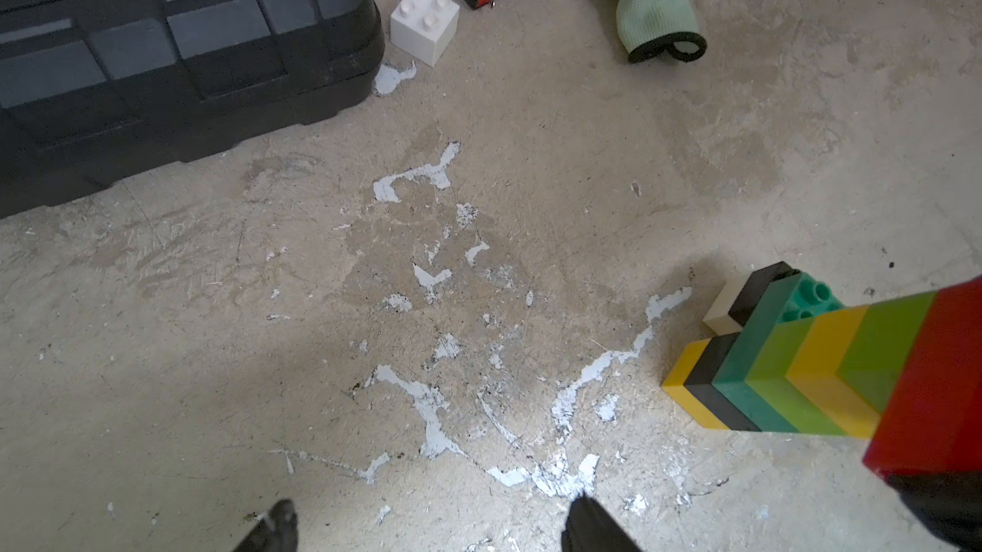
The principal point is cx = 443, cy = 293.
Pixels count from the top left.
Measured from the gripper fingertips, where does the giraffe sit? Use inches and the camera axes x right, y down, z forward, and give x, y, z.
[5.3, -0.9, 2.4]
